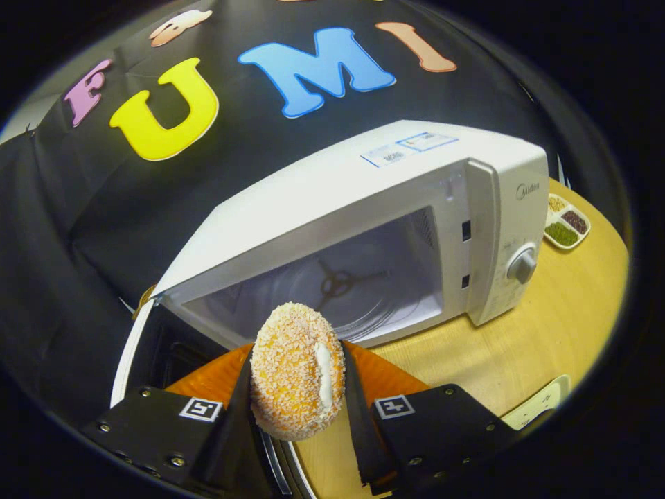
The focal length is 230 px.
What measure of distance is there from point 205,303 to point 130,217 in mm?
541

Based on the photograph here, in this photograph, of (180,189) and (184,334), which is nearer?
(184,334)

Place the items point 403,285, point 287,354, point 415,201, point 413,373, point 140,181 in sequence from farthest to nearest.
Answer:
point 140,181
point 403,285
point 413,373
point 415,201
point 287,354

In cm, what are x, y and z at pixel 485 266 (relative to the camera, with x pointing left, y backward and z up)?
(-14.1, -16.6, -1.6)

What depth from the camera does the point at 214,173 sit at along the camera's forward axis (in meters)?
0.468

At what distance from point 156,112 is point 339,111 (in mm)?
458

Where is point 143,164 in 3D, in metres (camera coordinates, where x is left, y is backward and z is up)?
(0.498, -0.391, 0.274)

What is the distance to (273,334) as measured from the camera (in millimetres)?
110

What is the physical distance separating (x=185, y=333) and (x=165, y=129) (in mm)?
525

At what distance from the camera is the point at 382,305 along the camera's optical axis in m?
0.300

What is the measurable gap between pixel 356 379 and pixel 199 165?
585 millimetres

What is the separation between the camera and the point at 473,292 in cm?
20.8

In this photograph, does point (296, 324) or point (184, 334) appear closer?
point (296, 324)

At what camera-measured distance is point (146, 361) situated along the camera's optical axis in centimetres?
11.3

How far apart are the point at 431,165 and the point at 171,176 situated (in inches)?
23.34

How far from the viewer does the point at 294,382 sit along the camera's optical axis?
0.091 meters

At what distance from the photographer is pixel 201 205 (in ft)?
1.662

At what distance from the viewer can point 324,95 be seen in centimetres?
41.1

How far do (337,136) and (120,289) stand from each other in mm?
893

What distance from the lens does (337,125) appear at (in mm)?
456

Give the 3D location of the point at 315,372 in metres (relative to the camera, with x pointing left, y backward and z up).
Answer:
(0.006, -0.097, -0.071)

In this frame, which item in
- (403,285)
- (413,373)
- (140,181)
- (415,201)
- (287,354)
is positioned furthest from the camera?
(140,181)
